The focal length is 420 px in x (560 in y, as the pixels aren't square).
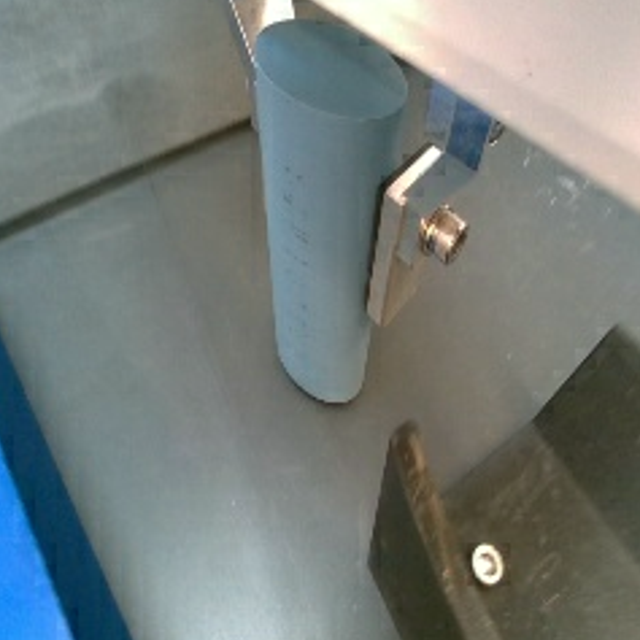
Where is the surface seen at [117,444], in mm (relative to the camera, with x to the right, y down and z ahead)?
(-85, 39, 173)

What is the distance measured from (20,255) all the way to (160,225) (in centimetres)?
7.8

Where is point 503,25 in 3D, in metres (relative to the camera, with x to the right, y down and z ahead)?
(0.027, -0.032, 0.062)

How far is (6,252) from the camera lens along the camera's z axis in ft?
0.751

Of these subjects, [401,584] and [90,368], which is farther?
[90,368]

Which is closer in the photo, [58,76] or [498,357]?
[498,357]

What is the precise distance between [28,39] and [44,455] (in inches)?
6.90

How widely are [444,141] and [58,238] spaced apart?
21.9 cm

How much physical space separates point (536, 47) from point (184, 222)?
0.676 feet

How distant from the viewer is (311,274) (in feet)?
0.432

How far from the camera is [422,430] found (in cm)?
17.4

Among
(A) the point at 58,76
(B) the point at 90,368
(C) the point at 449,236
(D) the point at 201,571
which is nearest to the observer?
(C) the point at 449,236

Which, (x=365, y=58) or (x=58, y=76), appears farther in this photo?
(x=58, y=76)

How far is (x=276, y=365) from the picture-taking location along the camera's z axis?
19.0 centimetres

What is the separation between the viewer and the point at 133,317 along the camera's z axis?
0.673 ft

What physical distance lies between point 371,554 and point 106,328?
0.483ft

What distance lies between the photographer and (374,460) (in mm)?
168

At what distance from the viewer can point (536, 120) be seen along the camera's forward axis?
0.064 metres

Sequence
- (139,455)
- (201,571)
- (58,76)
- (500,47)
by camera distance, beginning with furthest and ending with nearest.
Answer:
(58,76) → (139,455) → (201,571) → (500,47)

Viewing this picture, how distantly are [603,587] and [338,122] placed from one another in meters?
0.139

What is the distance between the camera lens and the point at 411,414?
0.177 meters

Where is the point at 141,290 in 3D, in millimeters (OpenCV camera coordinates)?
(-91, -11, 213)

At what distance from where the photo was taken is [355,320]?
0.487ft
